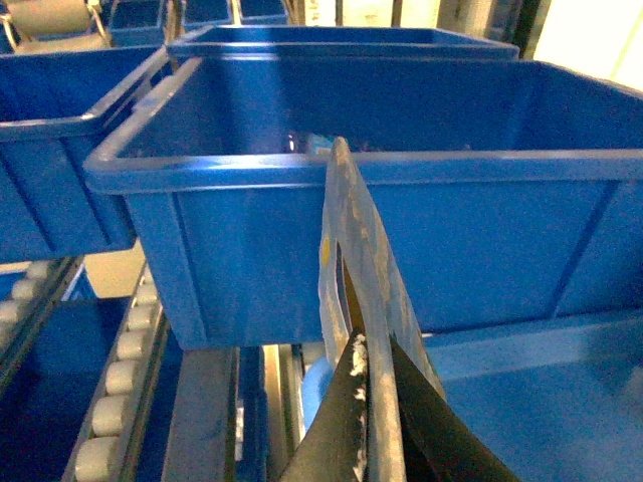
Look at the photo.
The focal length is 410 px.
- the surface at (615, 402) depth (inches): 13
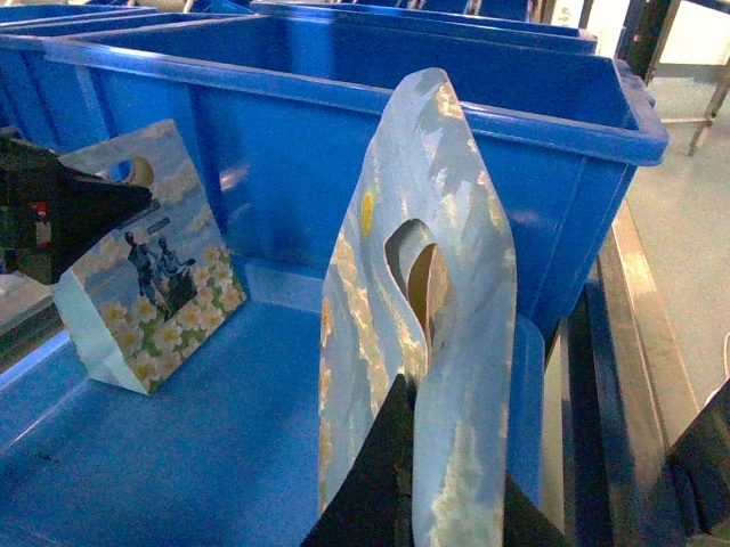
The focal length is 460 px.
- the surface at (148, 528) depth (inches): 10
